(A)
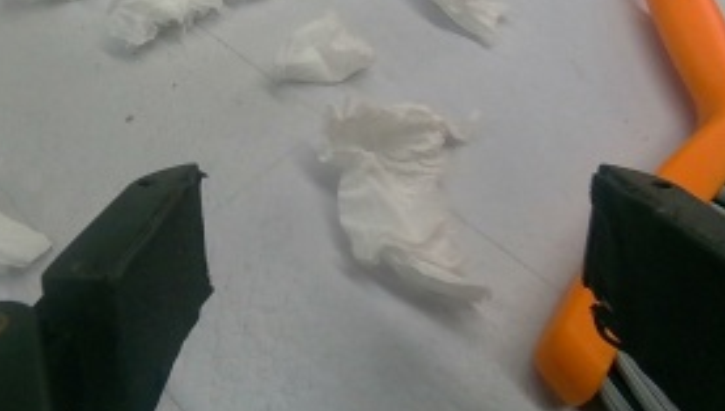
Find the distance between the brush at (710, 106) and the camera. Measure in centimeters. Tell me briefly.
I'd say 19.0 cm.
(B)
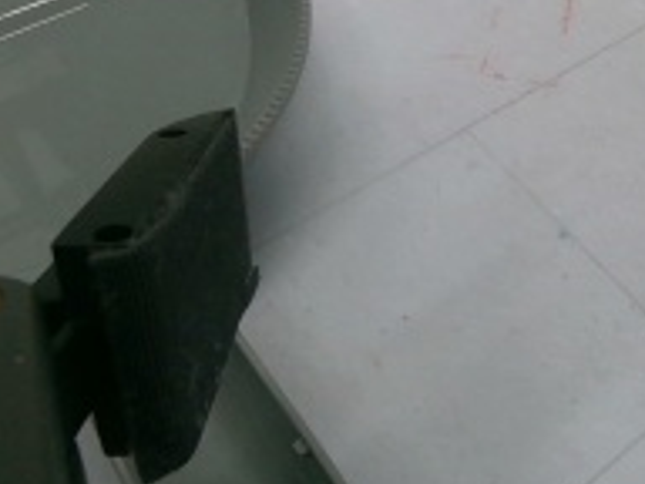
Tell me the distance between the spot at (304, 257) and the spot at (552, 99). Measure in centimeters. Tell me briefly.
Just about 8.9 cm.
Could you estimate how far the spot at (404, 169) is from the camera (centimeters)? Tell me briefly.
I'd say 20.1 cm.
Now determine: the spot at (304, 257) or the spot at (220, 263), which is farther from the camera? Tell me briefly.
The spot at (304, 257) is more distant.
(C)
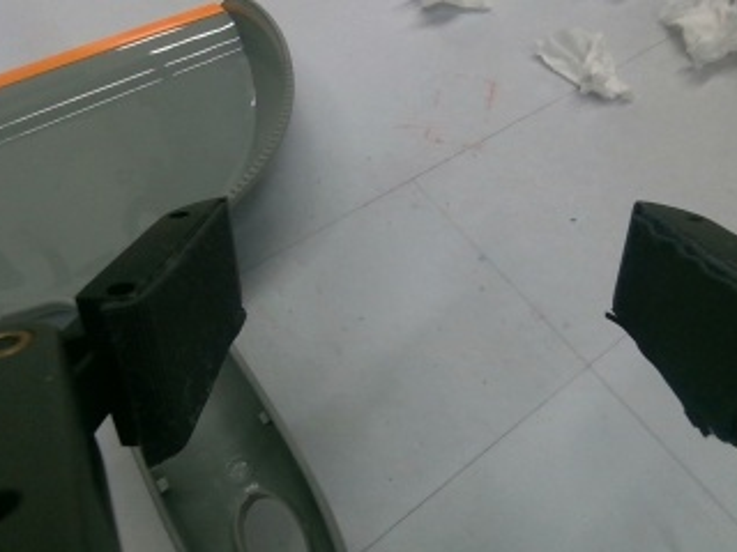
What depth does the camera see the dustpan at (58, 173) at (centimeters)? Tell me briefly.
19.8 cm, roughly.
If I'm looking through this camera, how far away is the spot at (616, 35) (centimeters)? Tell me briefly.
It's roughly 23.5 cm from the lens.
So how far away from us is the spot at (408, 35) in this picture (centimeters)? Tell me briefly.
Depth: 23.8 cm.
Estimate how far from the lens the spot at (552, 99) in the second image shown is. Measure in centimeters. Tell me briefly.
21.0 cm, roughly.
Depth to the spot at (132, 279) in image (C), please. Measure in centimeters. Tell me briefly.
Roughly 7.4 cm from the viewpoint.
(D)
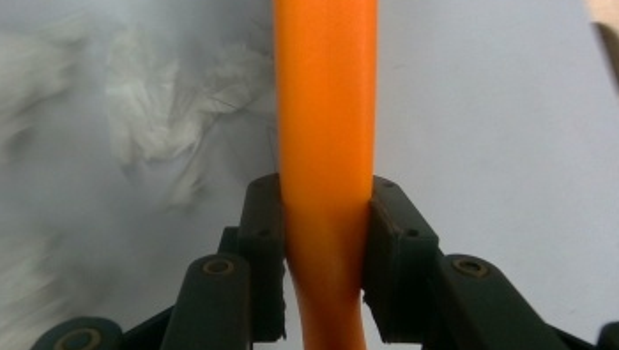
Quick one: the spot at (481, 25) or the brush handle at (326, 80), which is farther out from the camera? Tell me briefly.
My answer is the spot at (481, 25).
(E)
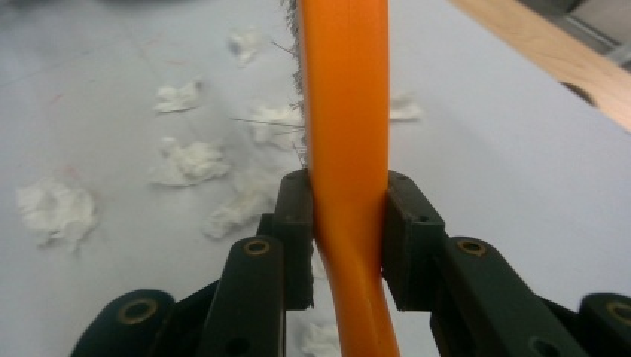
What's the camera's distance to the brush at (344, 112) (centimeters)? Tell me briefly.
The camera is 8.4 cm from the brush at (344, 112).
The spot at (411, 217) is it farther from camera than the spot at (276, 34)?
No
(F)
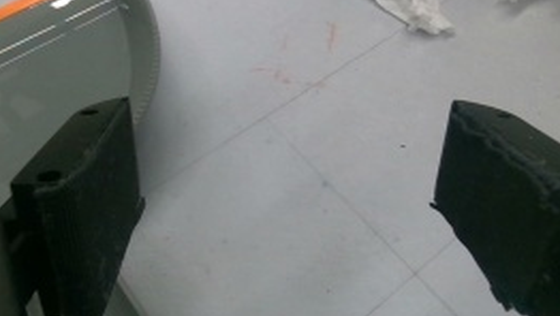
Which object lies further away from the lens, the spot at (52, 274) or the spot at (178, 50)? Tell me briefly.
Farther: the spot at (178, 50)
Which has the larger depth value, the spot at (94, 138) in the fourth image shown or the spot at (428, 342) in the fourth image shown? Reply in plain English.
The spot at (94, 138) in the fourth image shown, by depth.
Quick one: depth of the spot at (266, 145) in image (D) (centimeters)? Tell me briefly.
Estimated at 14.9 cm.
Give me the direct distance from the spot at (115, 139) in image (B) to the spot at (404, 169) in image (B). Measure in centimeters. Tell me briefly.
The distance is about 8.0 cm.
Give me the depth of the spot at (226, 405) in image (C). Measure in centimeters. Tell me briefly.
I'd say 12.1 cm.
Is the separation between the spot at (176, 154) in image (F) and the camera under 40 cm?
Yes
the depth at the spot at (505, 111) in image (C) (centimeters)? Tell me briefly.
Somewhere near 21.1 cm.
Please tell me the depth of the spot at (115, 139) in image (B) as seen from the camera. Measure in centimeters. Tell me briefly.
Approximately 21.2 cm.
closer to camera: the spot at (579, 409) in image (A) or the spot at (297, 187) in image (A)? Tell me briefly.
The nearer one is the spot at (579, 409) in image (A).
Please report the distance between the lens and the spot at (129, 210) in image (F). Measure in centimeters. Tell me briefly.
It's about 10.0 cm away.
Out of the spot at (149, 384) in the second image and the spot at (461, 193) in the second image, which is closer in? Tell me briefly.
The spot at (149, 384) in the second image, it seems.
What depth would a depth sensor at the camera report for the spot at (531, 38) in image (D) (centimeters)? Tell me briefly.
It's about 18.2 cm away.
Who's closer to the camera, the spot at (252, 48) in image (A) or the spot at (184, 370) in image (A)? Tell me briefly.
the spot at (184, 370) in image (A)
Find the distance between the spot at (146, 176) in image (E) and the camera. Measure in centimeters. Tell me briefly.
24.3 cm, roughly.
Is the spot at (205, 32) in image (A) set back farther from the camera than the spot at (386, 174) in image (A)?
Yes
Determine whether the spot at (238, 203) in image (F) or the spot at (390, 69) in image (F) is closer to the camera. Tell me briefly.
That would be the spot at (238, 203) in image (F).
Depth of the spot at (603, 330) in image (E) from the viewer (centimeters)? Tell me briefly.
About 5.4 cm.
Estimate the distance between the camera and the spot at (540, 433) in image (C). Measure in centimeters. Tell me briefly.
I'd estimate 14.6 cm.
